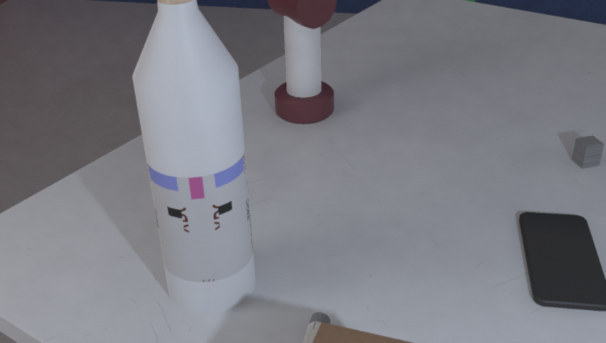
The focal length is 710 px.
<question>Distance of the phone @ (562,261) relative to the surface at (153,184)?</question>
<answer>roughly 0.414 metres</answer>
<question>From the camera's point of view, is the block @ (587,151) or the phone @ (562,261) farther away?</question>
<answer>the block</answer>
<question>how far between the block @ (587,151) and the surface at (432,73)</question>
<answer>roughly 0.334 metres</answer>
<question>Between the surface at (154,62) and the surface at (536,224), how far is it?</question>
<answer>roughly 0.452 metres</answer>
<question>What distance separates the surface at (148,235) from the camera?</question>
<answer>roughly 0.787 metres</answer>
<question>Is the surface at (154,62) located more distant from the camera compared to the surface at (282,75)? True or false?</question>
<answer>false</answer>
<question>Work out how far the surface at (536,224) is from the camera's viewpoint.</question>
<answer>roughly 0.772 metres</answer>
